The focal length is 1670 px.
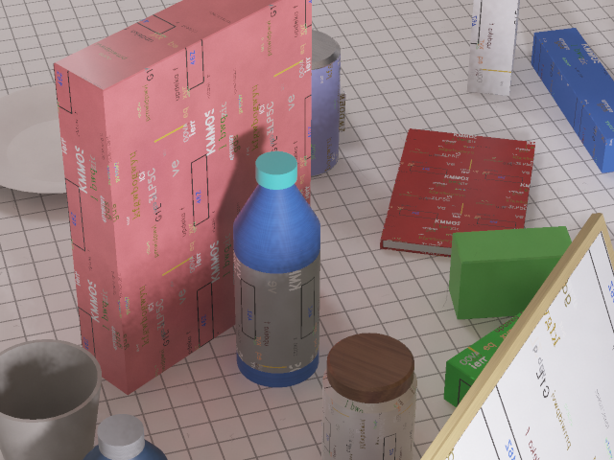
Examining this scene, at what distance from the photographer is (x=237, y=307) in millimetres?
1269

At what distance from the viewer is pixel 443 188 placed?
1.485 meters

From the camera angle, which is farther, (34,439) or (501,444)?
(34,439)

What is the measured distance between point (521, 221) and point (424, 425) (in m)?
0.261

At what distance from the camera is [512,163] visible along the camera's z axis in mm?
1516

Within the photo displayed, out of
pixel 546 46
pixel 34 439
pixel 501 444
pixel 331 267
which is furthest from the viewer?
pixel 546 46

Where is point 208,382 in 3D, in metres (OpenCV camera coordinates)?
(-0.076, 0.119, 1.296)

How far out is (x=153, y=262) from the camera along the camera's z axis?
123.5 centimetres

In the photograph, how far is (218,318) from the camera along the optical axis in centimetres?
132.9

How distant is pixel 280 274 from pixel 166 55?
0.611ft

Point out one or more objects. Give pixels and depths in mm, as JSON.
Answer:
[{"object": "block", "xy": [502, 268], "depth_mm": 1328}, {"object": "bottle", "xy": [276, 278], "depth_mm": 1226}]

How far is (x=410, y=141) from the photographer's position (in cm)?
154.3

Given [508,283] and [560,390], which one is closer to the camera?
[560,390]

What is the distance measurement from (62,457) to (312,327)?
0.715ft

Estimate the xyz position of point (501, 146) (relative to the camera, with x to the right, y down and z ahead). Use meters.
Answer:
(0.179, -0.077, 1.538)

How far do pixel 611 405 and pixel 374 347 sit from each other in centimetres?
17.0

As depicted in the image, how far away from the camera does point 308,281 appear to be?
1.241 metres

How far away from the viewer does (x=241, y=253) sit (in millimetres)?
1229
